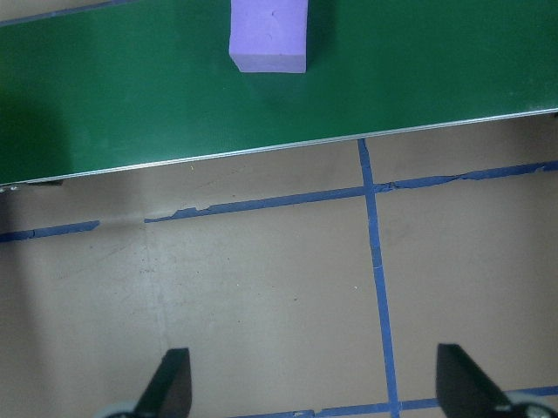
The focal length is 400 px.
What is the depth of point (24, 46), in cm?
38.0
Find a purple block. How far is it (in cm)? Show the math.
Position in the image: (268, 28)
Endpoints: (230, 35), (305, 36)
Apparent size = √((305 − 230)² + (36 − 35)²) = 75 px
Real size ≈ 5.8 cm
Distance from the camera = focal length × real size / apparent size = 400 × 5.8 / 75 = 30.9 cm
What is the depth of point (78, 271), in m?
0.459
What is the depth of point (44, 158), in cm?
38.0
